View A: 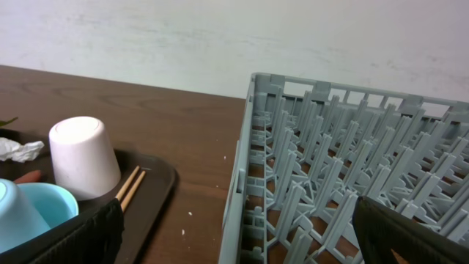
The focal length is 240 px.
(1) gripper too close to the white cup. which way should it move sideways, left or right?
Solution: right
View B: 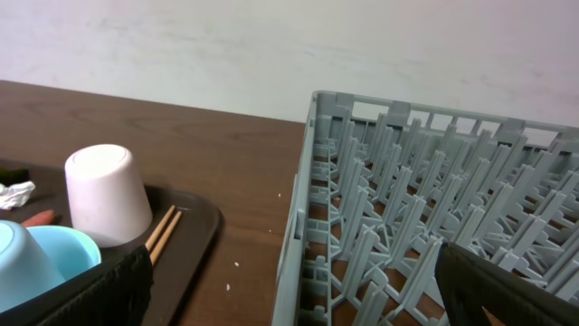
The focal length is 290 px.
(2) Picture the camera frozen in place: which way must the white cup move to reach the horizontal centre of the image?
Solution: right
